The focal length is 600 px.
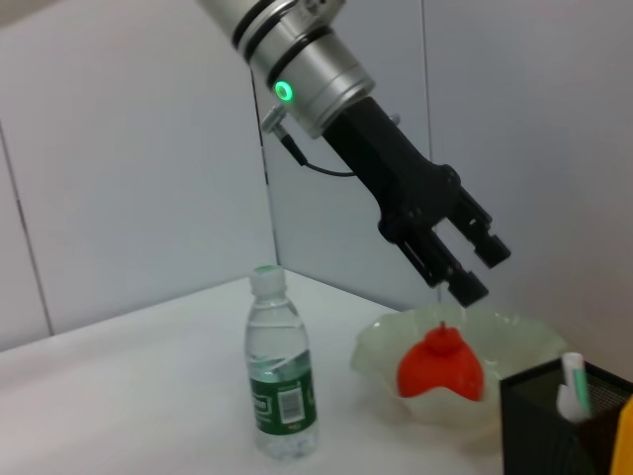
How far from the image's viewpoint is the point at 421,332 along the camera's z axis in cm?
71.6

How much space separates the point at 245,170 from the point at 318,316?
32.4cm

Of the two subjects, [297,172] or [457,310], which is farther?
[297,172]

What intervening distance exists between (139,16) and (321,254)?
469 mm

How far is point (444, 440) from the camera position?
567mm

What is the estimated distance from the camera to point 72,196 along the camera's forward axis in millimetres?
918

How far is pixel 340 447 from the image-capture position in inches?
22.57

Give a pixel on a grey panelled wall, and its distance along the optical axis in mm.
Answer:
(120,148), 942 mm

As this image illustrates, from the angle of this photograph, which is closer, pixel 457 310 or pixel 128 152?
pixel 457 310

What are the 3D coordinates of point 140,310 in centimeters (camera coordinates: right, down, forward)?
(-30.2, 11.8, 99.8)

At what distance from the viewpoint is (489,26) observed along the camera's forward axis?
647 millimetres

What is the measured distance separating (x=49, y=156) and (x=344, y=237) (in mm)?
456

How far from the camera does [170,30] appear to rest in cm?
95.0

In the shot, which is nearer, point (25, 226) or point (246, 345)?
point (246, 345)

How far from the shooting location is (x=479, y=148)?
695mm

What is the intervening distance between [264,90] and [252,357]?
607 millimetres

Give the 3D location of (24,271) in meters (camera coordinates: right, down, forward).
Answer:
(-0.446, 0.048, 0.903)

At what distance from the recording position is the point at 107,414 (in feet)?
2.24
